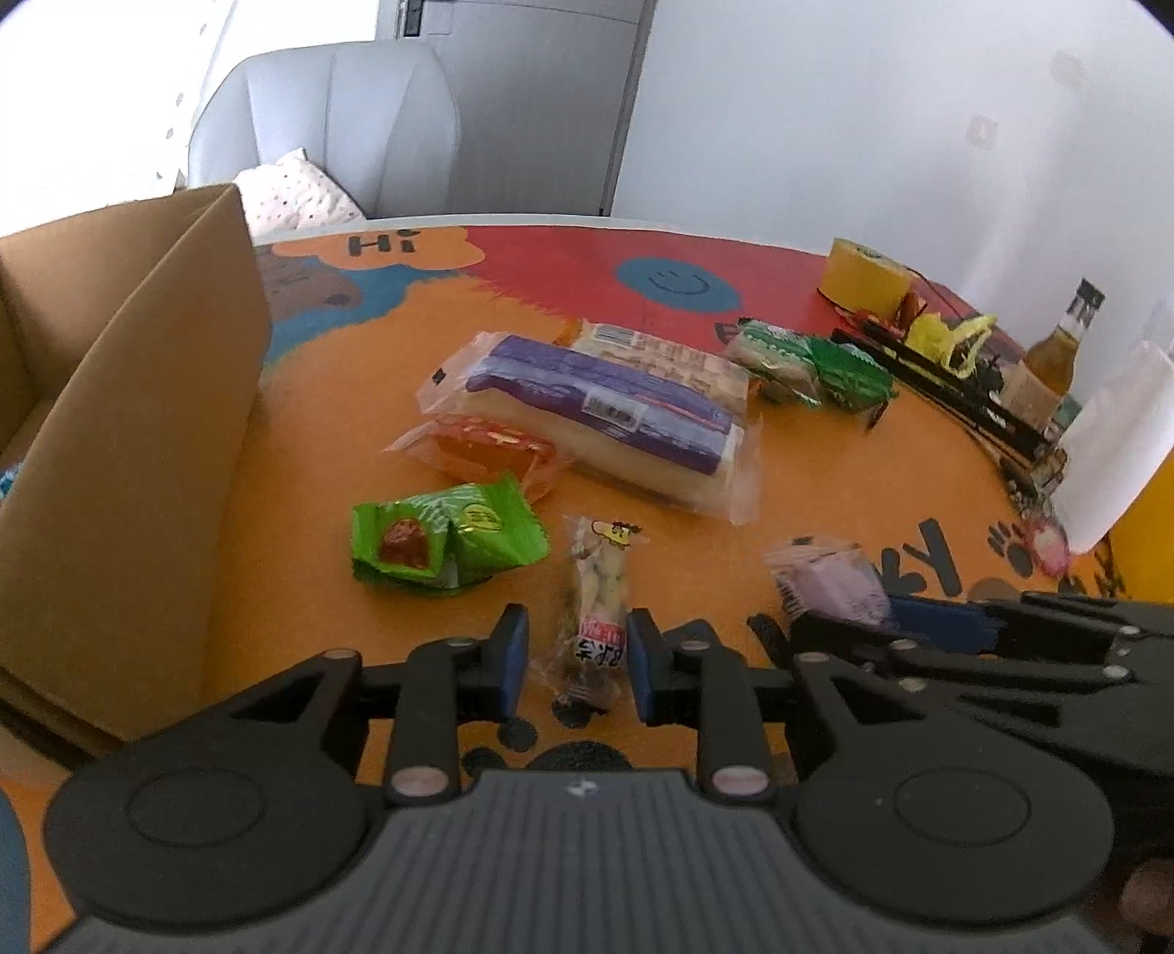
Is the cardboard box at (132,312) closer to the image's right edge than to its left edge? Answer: No.
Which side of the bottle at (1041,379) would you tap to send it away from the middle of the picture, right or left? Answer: Left.
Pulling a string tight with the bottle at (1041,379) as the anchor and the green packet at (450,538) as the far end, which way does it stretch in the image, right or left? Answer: Left.
